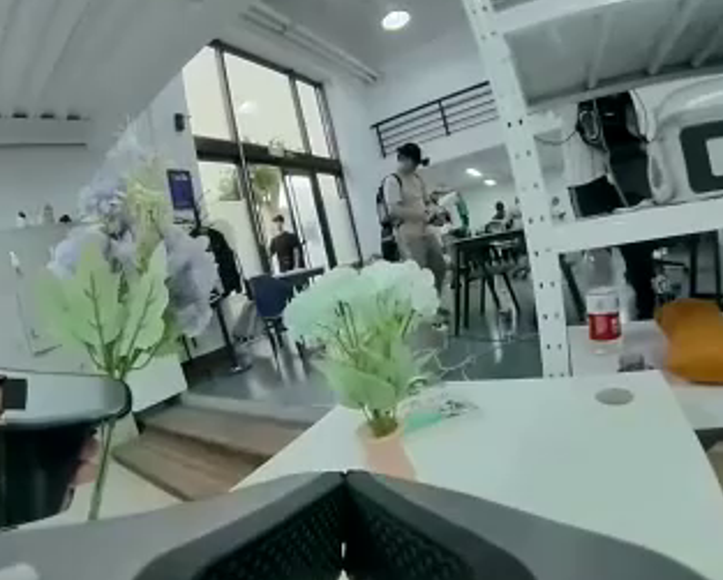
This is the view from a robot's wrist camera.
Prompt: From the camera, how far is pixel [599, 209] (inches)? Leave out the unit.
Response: 57.6

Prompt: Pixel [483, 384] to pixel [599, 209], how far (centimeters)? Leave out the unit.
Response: 133.7

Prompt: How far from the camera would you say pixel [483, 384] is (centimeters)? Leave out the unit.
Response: 63.4

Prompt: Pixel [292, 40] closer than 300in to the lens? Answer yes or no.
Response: Yes

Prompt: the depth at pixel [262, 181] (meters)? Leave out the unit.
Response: 4.702

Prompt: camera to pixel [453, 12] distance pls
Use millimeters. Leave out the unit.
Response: 4736

